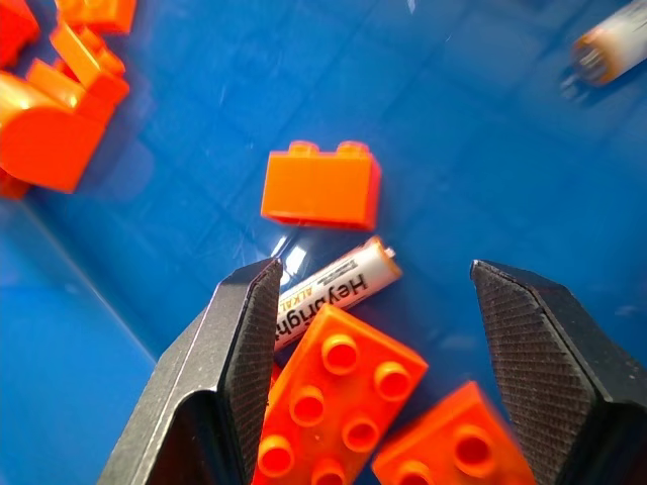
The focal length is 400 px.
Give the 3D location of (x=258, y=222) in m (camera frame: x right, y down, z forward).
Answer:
(-0.020, -0.006, 0.132)

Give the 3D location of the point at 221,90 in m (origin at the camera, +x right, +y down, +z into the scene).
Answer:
(-0.035, -0.055, 0.144)

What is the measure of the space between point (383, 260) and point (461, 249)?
2.2 centimetres

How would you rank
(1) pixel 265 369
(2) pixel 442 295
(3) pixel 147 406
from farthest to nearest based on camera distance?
(2) pixel 442 295 > (1) pixel 265 369 > (3) pixel 147 406

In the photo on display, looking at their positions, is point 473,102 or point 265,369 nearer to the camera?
point 265,369

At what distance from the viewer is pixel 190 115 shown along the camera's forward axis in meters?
0.15

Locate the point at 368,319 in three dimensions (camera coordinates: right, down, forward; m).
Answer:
(0.014, 0.023, 0.116)

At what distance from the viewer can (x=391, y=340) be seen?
0.10 m

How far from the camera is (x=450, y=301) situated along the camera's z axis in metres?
0.11

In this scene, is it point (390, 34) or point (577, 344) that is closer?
point (577, 344)

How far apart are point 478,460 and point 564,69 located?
0.338 ft

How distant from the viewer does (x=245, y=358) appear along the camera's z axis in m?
0.07

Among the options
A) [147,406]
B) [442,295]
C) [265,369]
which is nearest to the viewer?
[147,406]

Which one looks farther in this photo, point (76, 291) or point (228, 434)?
point (76, 291)

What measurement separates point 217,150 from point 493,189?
91mm

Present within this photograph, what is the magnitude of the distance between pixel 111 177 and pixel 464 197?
0.13 metres

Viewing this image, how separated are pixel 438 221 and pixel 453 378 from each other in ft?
0.14

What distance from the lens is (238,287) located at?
0.265ft

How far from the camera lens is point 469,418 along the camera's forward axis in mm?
91

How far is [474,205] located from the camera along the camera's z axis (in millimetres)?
111

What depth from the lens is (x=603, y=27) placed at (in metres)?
0.10

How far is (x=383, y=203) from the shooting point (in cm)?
11.9

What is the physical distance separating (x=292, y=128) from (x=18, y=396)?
107mm
